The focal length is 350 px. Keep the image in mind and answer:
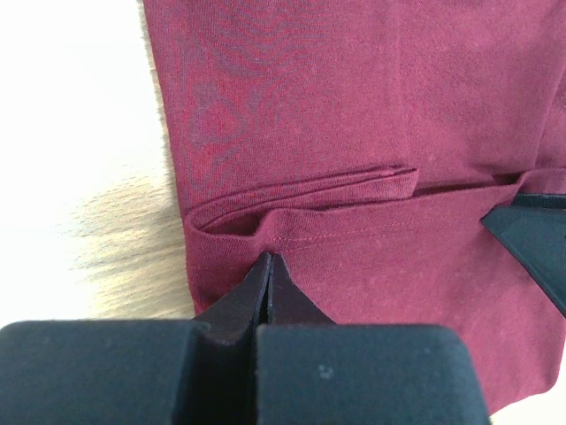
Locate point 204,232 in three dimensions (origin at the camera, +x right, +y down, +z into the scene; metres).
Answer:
(-0.030, 0.006, 0.131)

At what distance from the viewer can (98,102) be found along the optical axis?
0.363 ft

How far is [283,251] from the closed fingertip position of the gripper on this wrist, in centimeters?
0.7

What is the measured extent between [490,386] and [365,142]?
208 millimetres

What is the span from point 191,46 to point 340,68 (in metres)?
0.059

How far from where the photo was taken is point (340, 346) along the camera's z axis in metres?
0.032

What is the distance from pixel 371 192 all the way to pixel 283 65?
6.7cm

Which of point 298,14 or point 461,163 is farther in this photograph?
point 461,163

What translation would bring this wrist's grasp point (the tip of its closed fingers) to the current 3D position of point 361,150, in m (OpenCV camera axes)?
(0.040, -0.048, 0.004)

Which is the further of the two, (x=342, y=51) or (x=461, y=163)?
(x=461, y=163)

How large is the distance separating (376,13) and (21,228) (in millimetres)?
153

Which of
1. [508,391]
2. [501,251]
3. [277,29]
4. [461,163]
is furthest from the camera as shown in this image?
[508,391]

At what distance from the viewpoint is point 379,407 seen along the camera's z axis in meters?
0.029

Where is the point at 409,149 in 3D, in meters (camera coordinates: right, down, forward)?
(0.058, -0.032, 0.163)

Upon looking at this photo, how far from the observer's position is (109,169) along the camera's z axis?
0.387 ft

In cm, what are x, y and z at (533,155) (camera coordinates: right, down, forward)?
(14.1, -3.5, 19.4)

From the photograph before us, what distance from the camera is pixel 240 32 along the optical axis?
0.122 metres

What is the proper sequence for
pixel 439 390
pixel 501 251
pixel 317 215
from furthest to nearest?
1. pixel 501 251
2. pixel 317 215
3. pixel 439 390

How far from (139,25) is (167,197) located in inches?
2.25

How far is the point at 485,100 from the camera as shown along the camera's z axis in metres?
0.175

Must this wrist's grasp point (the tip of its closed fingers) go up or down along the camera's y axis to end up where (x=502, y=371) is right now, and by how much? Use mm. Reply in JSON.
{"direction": "down", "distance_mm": 91}

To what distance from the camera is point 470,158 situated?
0.180m

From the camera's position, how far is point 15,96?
10.1cm

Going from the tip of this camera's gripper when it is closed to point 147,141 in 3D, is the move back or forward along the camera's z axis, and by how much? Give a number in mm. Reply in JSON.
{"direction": "back", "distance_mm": 29}

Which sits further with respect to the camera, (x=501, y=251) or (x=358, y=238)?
(x=501, y=251)

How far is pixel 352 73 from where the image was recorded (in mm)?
143

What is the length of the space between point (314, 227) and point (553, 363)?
0.801 feet
